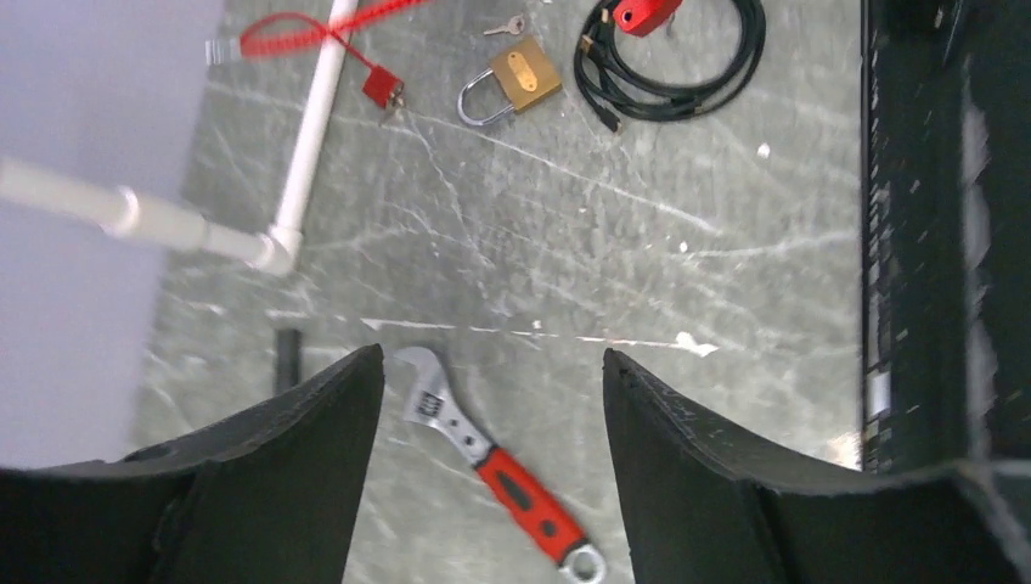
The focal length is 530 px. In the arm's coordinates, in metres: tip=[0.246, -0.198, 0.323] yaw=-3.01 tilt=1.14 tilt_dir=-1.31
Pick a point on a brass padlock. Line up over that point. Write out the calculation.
Brass padlock: pixel (524, 72)
Going straight down, the gripper lands at: (602, 400)
Gap right in the picture ≈ -0.063 m
Gap up in the picture ≈ 0.306 m
Picture right, in the arm's axes = (cos(yaw), sin(yaw)) = (cos(-3.01), sin(-3.01)) = (-0.991, -0.131)
Picture up, in the arm's axes = (-sin(yaw), cos(yaw)) = (0.131, -0.991)
Move = gap right * picture right + gap up * picture up = -0.063 * (-0.991, -0.131) + 0.306 * (0.131, -0.991) = (0.103, -0.295) m
New position = tip + move = (0.246, -0.198) + (0.103, -0.295) = (0.349, -0.493) m
Length of the move = sqrt(0.103^2 + (-0.295)^2) = 0.312 m
Lined up already (within 0.02 m)? 0.312 >= 0.02, so no
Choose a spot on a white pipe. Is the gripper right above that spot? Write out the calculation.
White pipe: pixel (285, 231)
Going straight down, the gripper lands at: (602, 400)
Gap right in the picture ≈ -0.309 m
Gap up in the picture ≈ 0.164 m
Picture right, in the arm's axes = (cos(yaw), sin(yaw)) = (cos(-3.01), sin(-3.01)) = (-0.991, -0.131)
Picture up, in the arm's axes = (-sin(yaw), cos(yaw)) = (0.131, -0.991)
Move = gap right * picture right + gap up * picture up = -0.309 * (-0.991, -0.131) + 0.164 * (0.131, -0.991) = (0.328, -0.122) m
New position = tip + move = (0.246, -0.198) + (0.328, -0.122) = (0.574, -0.320) m
Length of the move = sqrt(0.328^2 + (-0.122)^2) = 0.350 m
Lined up (within 0.02 m)? 0.350 >= 0.02, so no
